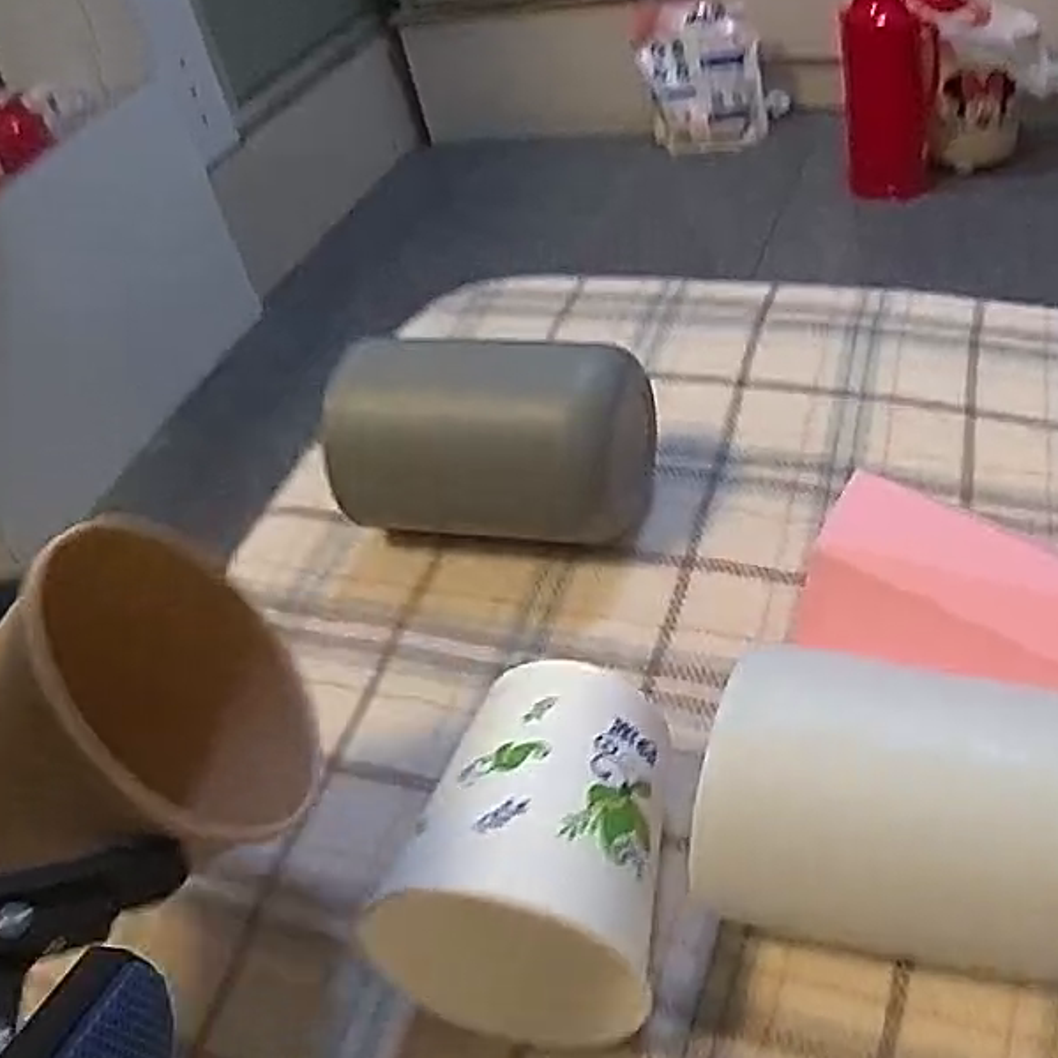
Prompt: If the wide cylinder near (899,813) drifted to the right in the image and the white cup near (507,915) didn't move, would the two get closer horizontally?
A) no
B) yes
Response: A

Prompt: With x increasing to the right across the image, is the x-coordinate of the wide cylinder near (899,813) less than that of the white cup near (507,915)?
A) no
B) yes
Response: A

